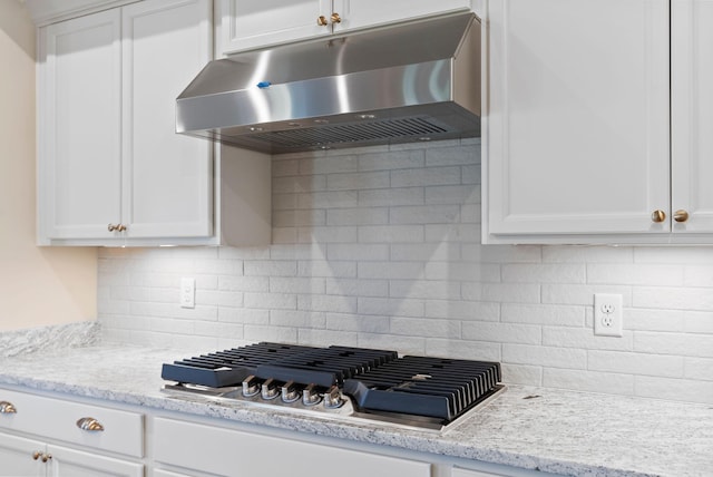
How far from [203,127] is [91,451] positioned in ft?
3.62

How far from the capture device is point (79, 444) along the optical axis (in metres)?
2.13

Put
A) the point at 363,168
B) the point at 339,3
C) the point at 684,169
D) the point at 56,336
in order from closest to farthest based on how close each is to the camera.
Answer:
the point at 684,169 → the point at 339,3 → the point at 363,168 → the point at 56,336

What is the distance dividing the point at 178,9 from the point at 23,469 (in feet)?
5.55

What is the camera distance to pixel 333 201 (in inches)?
96.9

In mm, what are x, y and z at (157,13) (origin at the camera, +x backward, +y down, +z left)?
(-2400, -822, 728)

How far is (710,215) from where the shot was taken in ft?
5.03

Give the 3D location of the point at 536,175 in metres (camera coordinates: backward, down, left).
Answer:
(-1.74, -0.17, -0.48)

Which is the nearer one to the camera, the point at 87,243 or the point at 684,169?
the point at 684,169

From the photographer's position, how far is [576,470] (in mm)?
1383

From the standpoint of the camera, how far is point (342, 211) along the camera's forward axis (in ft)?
8.02

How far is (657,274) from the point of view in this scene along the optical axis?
191 cm

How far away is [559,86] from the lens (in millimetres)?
1705

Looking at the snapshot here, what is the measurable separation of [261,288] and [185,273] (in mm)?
394

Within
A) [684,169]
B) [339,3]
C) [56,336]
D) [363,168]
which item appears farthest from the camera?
[56,336]

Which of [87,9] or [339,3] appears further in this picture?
[87,9]

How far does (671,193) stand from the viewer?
5.18 ft

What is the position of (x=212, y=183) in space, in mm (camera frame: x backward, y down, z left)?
(-2291, -193, 504)

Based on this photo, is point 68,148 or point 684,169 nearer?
point 684,169

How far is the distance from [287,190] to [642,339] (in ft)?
4.48

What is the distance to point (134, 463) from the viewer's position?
6.63 ft

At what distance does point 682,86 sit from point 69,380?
2026 millimetres

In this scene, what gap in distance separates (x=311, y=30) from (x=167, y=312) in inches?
55.6
